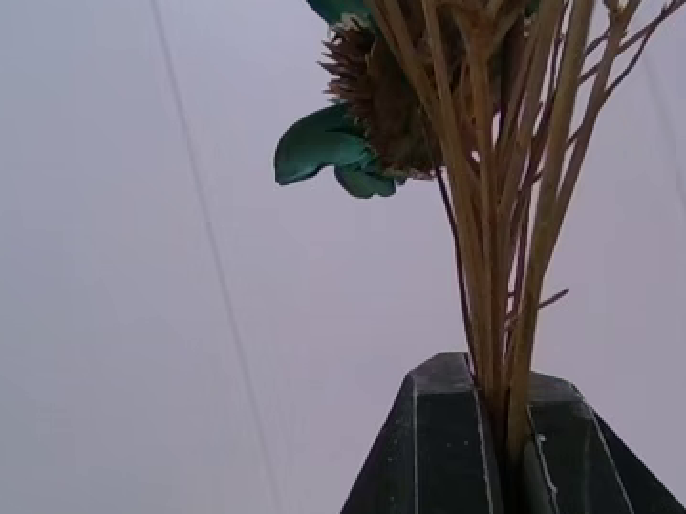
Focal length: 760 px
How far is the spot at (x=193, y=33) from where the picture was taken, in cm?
72.2

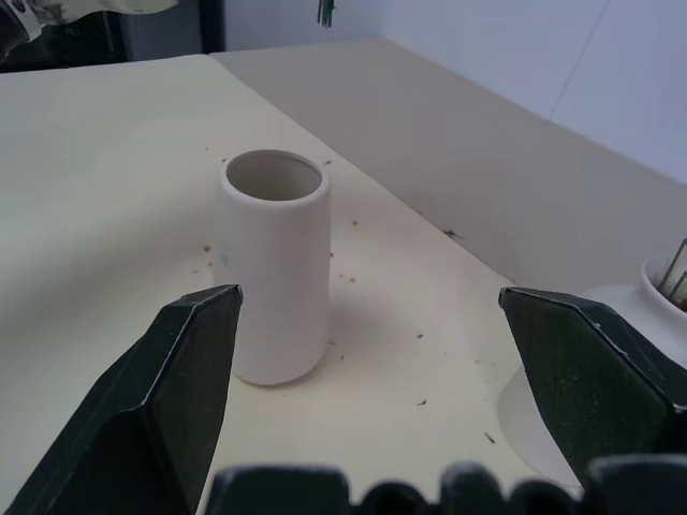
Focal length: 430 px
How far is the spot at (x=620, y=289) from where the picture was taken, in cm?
21.6

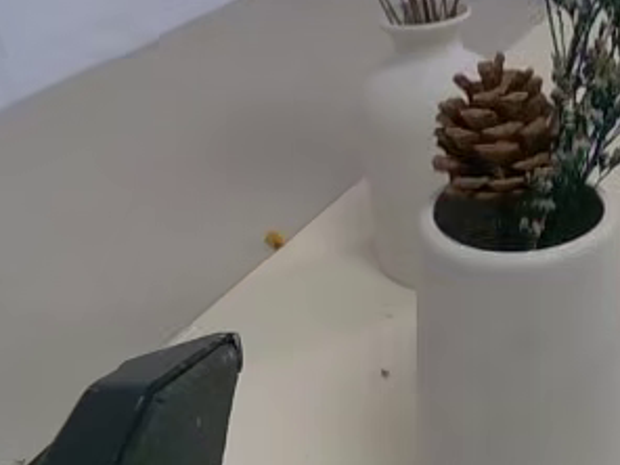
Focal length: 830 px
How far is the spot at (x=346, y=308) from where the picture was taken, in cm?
44.9

